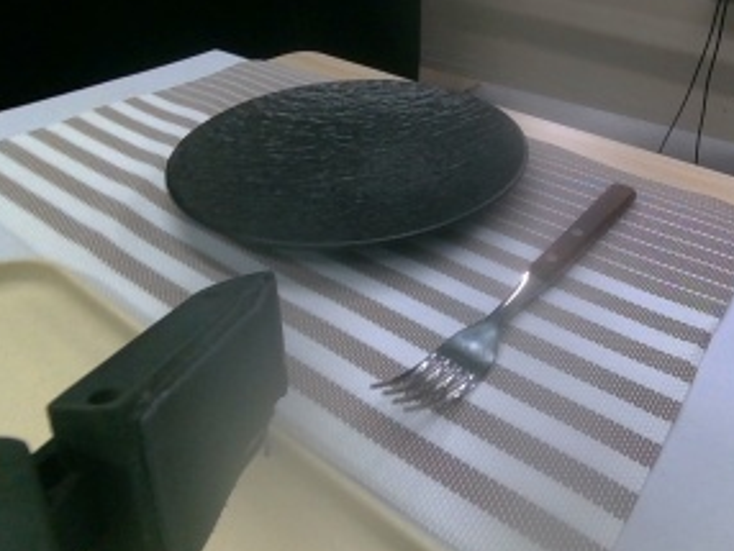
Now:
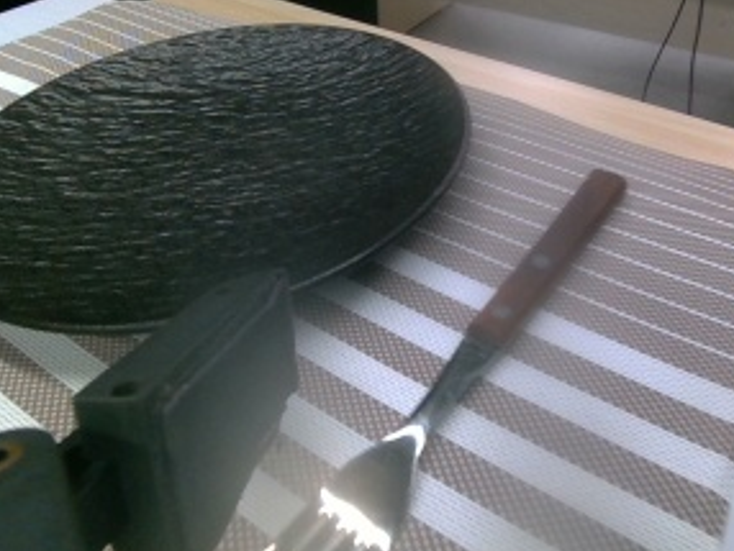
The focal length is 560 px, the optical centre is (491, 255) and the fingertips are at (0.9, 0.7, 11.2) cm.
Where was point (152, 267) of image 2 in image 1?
[316, 223]
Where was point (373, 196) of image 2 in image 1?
[458, 190]
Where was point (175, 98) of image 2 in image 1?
[311, 125]
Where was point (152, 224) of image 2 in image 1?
[309, 200]
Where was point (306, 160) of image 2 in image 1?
[409, 168]
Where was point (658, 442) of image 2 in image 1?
[652, 335]
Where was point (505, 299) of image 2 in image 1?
[554, 250]
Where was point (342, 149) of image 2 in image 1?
[434, 163]
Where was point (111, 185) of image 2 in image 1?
[276, 176]
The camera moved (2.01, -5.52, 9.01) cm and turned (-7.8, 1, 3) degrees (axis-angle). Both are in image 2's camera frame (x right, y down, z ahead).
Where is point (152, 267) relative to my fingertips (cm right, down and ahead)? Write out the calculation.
Same point in image 1: (316, 223)
Lens distortion: small
Without the rotation = (316, 223) rotated by (7.8, -1, -3) degrees = (299, 155)
Disparity in x = 299 - 152 = 147 px
Pixels from centre = 299 - 491 = -192 px
Depth = (focal length · move right - pixels from centre · move ahead) / disparity = (560 · 2.01 - (-192) · 9.01) / 147 = (1125.6 - (-1729.92)) / 147 = 2855.52 / 147 = 19.4 cm
Right of the camera = (x - centre x) · depth / focal length = (152 - 491) · 19.4 / 560 = -11.7 cm
Down from the camera = (y - centre y) · depth / focal length = (267 - 255) · 19.4 / 560 = 0.4 cm
From the fingertips = (right, down, depth) - fingertips = (-11.7, 0.4, 19.4) - (0.9, 0.7, 11.2) = (-12.6, -0.3, 8.2) cm
Between the fingers? no
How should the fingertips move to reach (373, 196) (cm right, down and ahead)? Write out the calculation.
Same point in image 1: (458, 190)
Lens distortion: small
Without the rotation = (458, 190) rotated by (7.8, -1, -3) degrees = (442, 113)
Disparity in y = 113 - 196 = -83 px
Pixels from centre = 113 - 255 = -142 px
Depth = (focal length · move down - pixels from centre · move ahead) / disparity = (560 · (-5.52) - (-142) · 9.01) / (-83) = (-3091.2 - (-1279.42)) / (-83) = -1811.78 / (-83) = 21.8 cm
Right of the camera = (x - centre x) · depth / focal length = (373 - 491) · 21.8 / 560 = -4.6 cm
Down from the camera = (y - centre y) · depth / focal length = (196 - 255) · 21.8 / 560 = -2.3 cm
From the fingertips = (right, down, depth) - fingertips = (-4.6, -2.3, 21.8) - (0.9, 0.7, 11.2) = (-5.5, -3.0, 10.6) cm
Between the fingers? no
